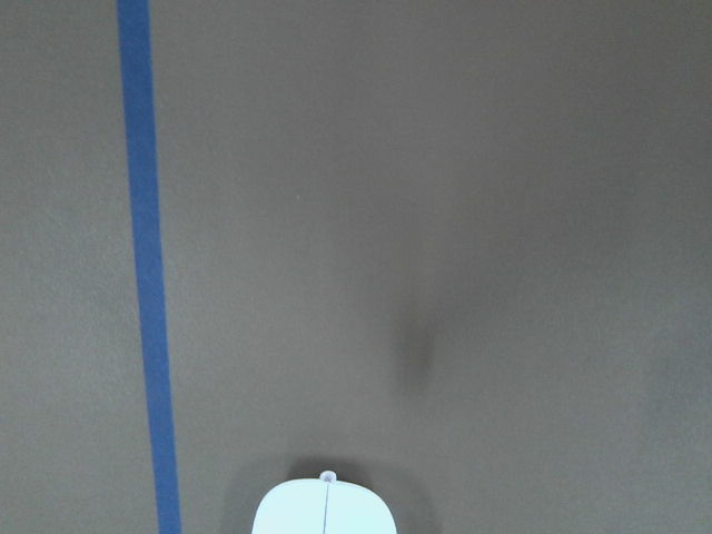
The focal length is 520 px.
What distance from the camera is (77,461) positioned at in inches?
8.59

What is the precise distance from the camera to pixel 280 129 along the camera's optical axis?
0.177 meters

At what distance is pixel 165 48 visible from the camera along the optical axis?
17.2 cm

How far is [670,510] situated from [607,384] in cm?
6.4

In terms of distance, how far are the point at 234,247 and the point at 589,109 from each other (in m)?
0.131

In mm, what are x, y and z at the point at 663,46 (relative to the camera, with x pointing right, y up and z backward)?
(98, 71, -163)

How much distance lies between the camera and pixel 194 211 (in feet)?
0.612

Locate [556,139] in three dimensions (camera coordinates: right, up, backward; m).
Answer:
(0.067, 0.043, -0.173)

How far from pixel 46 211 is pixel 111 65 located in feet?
0.198

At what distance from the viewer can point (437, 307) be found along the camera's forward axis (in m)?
0.189

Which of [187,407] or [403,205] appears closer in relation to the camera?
[403,205]

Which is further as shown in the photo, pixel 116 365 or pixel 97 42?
pixel 116 365

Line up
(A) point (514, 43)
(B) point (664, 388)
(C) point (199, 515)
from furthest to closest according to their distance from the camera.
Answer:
1. (C) point (199, 515)
2. (B) point (664, 388)
3. (A) point (514, 43)

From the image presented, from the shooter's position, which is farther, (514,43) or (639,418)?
(639,418)

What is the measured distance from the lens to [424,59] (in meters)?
0.168

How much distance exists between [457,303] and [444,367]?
0.026m

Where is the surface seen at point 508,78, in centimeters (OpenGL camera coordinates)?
(5.0, 6.2, -16.8)

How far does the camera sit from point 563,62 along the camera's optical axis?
0.546 feet

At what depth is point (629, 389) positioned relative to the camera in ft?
0.638

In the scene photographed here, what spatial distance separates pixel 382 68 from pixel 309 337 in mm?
99

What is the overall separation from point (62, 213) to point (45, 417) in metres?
0.088

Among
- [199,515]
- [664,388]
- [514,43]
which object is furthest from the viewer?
[199,515]

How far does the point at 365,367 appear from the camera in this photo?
197mm
